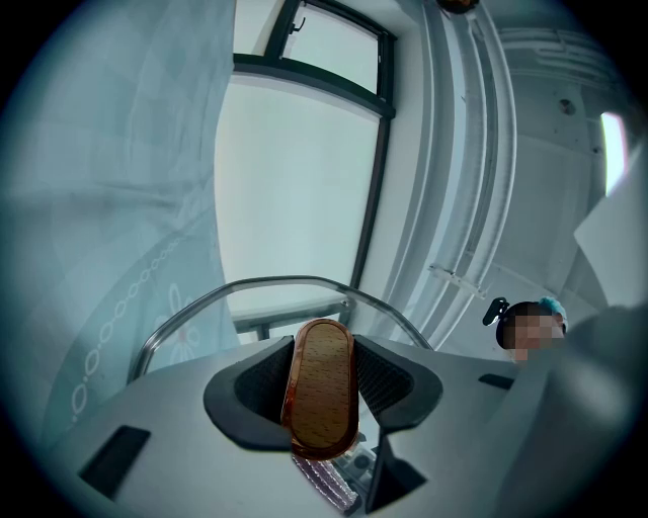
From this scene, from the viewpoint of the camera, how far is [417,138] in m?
0.756

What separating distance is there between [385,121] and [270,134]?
34.91 inches

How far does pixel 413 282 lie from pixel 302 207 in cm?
103.9

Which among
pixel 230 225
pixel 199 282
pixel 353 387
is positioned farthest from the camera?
pixel 230 225

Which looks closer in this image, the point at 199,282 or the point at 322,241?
the point at 199,282

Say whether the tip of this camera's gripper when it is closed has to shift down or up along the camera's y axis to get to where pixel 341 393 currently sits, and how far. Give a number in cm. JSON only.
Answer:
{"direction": "down", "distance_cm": 2.1}

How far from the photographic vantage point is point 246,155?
2.306ft

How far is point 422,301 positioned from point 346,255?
2.390ft

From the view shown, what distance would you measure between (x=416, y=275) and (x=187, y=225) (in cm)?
135.5

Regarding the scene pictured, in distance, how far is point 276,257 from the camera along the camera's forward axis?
102.4cm

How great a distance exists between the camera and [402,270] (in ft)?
3.843

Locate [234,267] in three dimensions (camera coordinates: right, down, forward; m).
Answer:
(-0.580, 0.053, 0.917)

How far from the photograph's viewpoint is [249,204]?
32.36 inches

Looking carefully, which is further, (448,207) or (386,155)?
(386,155)

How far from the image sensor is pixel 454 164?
0.758 meters

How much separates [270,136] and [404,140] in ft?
2.941

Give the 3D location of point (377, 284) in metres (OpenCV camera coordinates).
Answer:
(0.441, 0.209, 1.209)

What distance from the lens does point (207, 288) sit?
360 millimetres

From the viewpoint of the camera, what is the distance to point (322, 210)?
1.042 meters

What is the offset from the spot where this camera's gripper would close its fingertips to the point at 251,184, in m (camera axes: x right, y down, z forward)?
(-0.419, -0.484, 0.671)

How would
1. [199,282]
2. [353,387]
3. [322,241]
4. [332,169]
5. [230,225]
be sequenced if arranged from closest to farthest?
[353,387], [199,282], [230,225], [332,169], [322,241]

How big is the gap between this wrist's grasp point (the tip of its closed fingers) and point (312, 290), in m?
1.207

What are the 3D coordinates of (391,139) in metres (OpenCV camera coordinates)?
(0.525, -0.934, 0.948)

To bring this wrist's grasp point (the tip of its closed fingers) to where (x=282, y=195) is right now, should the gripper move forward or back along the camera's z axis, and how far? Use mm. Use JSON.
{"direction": "forward", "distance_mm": 777}

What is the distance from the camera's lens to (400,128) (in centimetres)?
85.8

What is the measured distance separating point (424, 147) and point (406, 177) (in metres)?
0.263

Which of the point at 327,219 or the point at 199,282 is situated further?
the point at 327,219
